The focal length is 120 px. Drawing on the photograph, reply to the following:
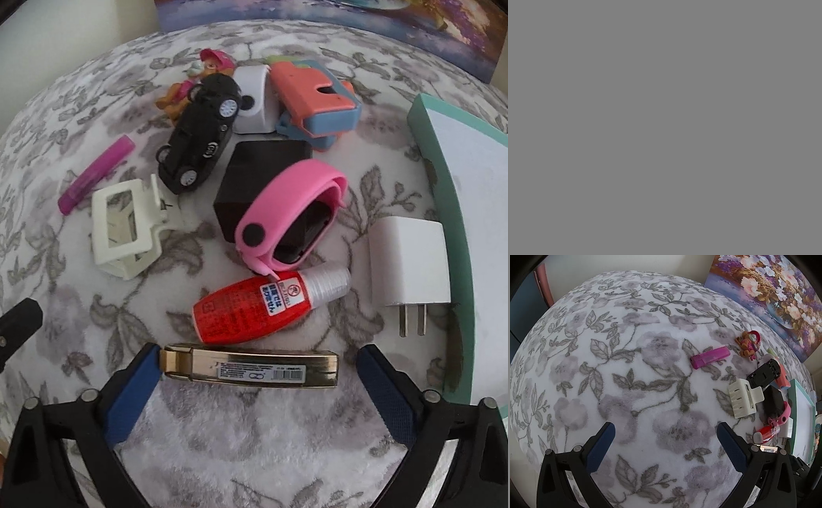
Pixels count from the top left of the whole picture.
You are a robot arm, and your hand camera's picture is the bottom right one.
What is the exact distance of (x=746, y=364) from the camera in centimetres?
19.0

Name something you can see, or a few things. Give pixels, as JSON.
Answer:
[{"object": "flower painting", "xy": [773, 294]}]

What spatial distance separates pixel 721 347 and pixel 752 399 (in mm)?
109

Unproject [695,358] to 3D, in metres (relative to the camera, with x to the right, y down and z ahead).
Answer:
(0.043, -0.042, 0.163)

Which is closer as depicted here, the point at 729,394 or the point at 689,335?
the point at 729,394

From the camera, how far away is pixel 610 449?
12.1 cm

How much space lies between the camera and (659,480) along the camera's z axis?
11.5 cm

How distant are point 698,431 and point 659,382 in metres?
0.081

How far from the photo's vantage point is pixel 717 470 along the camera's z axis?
0.125 metres

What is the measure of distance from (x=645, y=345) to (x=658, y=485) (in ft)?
0.643

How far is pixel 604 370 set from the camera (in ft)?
0.498

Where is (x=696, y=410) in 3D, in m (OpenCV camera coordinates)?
(0.040, 0.028, 0.150)

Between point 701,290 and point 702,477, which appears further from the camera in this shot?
point 701,290

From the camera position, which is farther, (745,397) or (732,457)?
(745,397)

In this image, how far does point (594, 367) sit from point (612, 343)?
0.159ft

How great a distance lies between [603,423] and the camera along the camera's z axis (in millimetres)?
129

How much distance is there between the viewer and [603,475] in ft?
0.351

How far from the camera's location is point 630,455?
12.2cm
